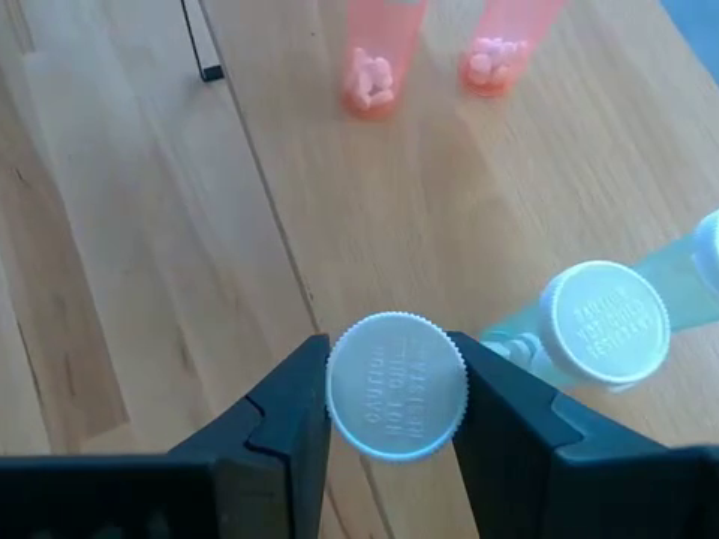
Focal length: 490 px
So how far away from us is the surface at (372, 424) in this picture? 8.7 cm
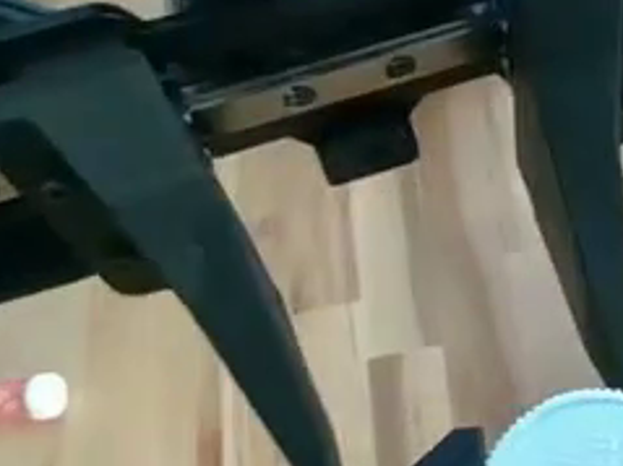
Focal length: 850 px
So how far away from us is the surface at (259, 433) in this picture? 47.9 cm
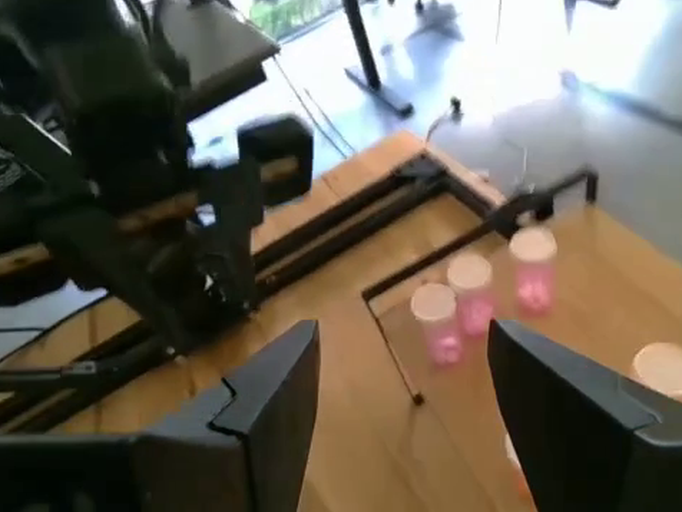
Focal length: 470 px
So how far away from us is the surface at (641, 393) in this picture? 6.6 cm
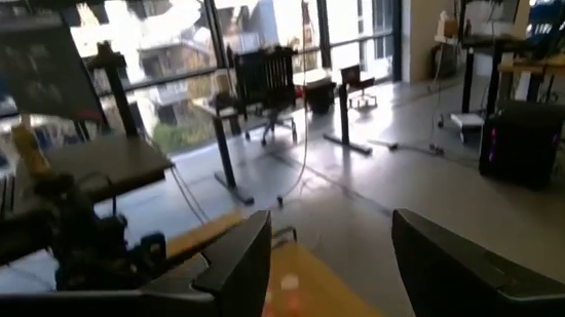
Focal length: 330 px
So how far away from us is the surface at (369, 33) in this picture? 482.9 cm
